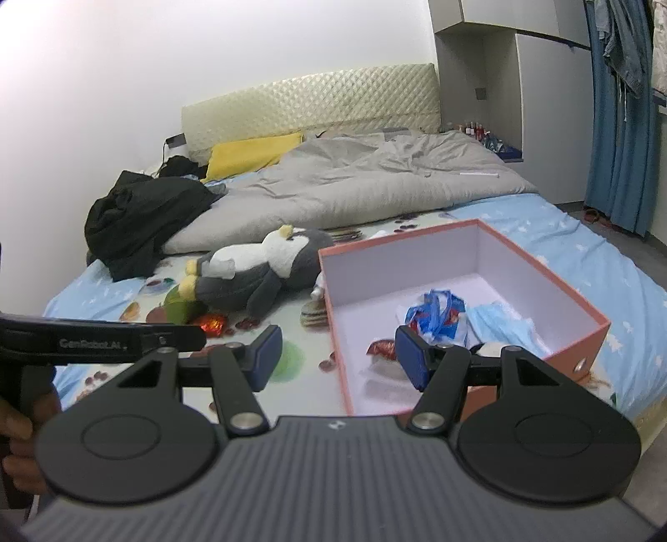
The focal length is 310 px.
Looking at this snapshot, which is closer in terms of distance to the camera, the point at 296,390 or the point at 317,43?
the point at 296,390

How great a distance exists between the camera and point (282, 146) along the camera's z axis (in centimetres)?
185.6

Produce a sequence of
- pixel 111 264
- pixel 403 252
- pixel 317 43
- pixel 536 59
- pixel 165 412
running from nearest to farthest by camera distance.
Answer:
pixel 165 412 → pixel 403 252 → pixel 111 264 → pixel 536 59 → pixel 317 43

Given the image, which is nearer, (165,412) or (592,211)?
(165,412)

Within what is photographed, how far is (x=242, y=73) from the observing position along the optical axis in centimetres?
183.4

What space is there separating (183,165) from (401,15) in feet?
6.203

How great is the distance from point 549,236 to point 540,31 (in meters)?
1.667

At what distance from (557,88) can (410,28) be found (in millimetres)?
1113

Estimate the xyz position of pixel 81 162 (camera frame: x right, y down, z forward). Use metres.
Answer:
(-1.729, -0.638, 1.481)

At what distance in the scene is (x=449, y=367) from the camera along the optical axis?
0.262 ft

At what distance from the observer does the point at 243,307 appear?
22.55 inches

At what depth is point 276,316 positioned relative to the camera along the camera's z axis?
1.887 feet

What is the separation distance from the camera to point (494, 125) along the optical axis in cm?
191.8

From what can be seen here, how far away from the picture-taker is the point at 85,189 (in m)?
1.492

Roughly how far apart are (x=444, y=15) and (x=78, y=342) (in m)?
2.200

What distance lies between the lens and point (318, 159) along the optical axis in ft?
4.134

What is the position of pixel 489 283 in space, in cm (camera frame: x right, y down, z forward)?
(28.7, 5.1, 53.8)

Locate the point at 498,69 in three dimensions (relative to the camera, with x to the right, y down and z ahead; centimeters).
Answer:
(110.0, -128.3, 162.8)

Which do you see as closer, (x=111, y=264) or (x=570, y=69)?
(x=111, y=264)

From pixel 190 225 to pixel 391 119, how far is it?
61.46 inches

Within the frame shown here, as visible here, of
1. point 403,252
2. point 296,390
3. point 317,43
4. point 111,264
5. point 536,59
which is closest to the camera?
point 296,390

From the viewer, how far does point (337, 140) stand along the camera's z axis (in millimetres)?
1300

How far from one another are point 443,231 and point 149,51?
8.171 ft
